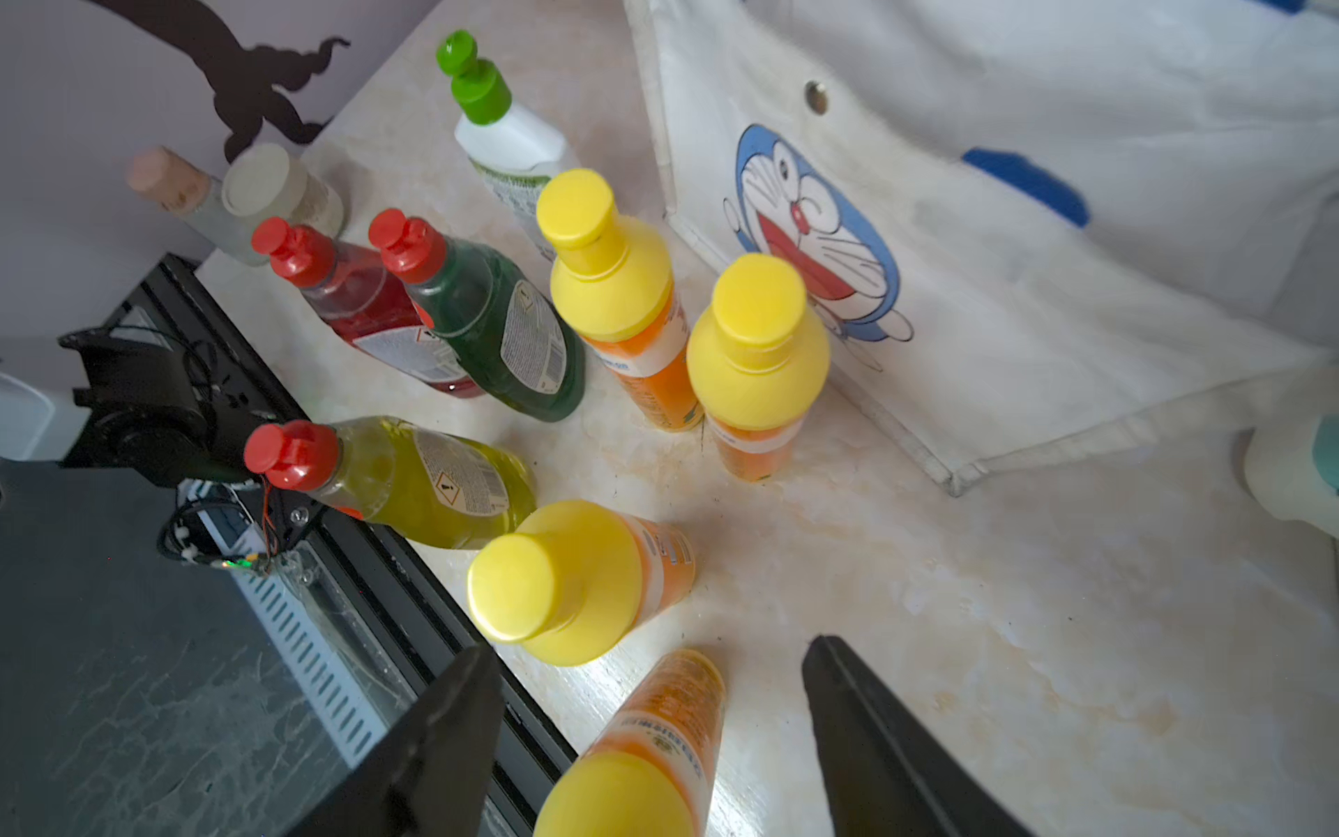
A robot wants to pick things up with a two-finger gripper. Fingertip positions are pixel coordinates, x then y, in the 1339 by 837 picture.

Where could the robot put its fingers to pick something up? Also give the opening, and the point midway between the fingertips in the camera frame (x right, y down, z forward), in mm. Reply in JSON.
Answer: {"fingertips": [[562, 728], [592, 458]], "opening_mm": 80, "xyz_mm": [-25, 57, 158]}

